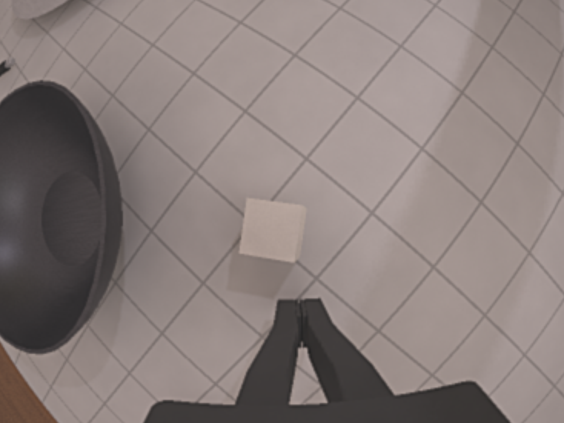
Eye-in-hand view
Which one is less deep in the scene, the plug at (2,68) or the cube at (272,229)?

cube

Need depth of the bowl at (39,217) from the camera. Use centimetres. Number only.

22

Report the depth difference of the spot at pixel (11,417) with respect to the spot at pixel (43,46). Use centimetres. Number only.

97

How much distance separates the camera from the spot at pixel (228,122)? Use centimetres. Number only.

20

